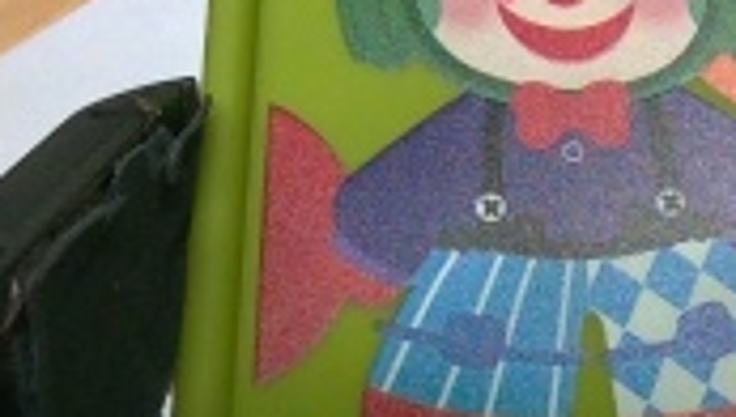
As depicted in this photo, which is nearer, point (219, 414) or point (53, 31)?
point (219, 414)

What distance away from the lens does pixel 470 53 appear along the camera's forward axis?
86mm

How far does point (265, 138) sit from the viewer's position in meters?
0.09

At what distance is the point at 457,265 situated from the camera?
8.1 centimetres

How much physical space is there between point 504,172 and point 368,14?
0.02 meters

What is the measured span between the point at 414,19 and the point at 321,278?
26 mm

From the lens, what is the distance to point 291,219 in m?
0.08

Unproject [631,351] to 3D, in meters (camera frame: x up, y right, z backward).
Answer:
(-0.012, 0.022, -0.077)

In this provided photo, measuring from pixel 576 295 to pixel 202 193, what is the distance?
34 millimetres

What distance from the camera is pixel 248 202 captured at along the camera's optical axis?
0.08 metres

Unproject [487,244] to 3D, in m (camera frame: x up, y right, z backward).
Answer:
(-0.003, 0.011, -0.081)

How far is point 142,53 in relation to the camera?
0.36 meters

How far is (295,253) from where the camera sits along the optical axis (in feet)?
0.27

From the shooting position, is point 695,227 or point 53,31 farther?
point 53,31

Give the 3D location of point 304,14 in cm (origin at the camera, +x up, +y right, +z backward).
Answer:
(1.9, -0.6, -8.8)

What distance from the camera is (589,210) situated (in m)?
0.08

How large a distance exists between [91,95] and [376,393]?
294mm

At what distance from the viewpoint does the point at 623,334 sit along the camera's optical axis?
7.8 cm

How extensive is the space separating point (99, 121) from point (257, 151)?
0.045ft
